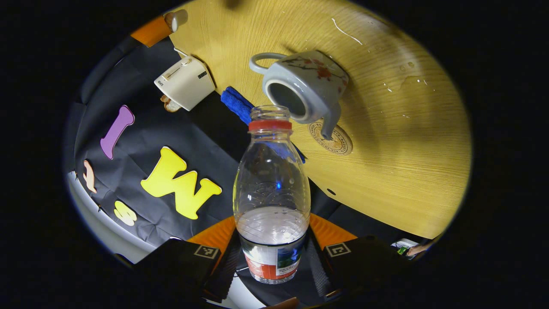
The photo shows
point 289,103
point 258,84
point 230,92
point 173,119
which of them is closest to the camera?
point 289,103

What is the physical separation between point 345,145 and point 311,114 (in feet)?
0.46

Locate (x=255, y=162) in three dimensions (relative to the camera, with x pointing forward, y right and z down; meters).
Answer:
(0.084, -0.011, 0.004)

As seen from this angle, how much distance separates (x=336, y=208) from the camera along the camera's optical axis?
0.74m

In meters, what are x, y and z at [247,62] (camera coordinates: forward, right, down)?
(0.182, -0.047, -0.189)

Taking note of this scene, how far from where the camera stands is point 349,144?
0.19m

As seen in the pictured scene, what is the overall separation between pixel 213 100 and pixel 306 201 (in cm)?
58.6

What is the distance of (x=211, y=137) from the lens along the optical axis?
1.690 feet

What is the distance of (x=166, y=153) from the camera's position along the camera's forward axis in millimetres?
462

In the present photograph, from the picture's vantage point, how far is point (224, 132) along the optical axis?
53.1 centimetres

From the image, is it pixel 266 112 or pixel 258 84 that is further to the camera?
pixel 258 84

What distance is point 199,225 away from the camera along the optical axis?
57.4 cm

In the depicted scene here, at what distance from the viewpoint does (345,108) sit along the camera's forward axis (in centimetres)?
13.8

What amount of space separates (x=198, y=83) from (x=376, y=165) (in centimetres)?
51.9

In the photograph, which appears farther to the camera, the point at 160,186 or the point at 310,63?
the point at 160,186

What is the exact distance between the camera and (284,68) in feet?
0.23

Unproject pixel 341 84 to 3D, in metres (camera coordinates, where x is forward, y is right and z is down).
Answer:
(0.082, 0.051, -0.063)

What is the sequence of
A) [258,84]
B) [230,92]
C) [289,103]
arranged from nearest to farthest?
[289,103] < [258,84] < [230,92]

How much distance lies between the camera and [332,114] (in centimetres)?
10.1

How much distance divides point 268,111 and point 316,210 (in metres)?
0.83

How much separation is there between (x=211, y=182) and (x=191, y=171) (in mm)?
106

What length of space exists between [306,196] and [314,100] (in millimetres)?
73

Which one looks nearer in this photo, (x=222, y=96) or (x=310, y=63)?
(x=310, y=63)
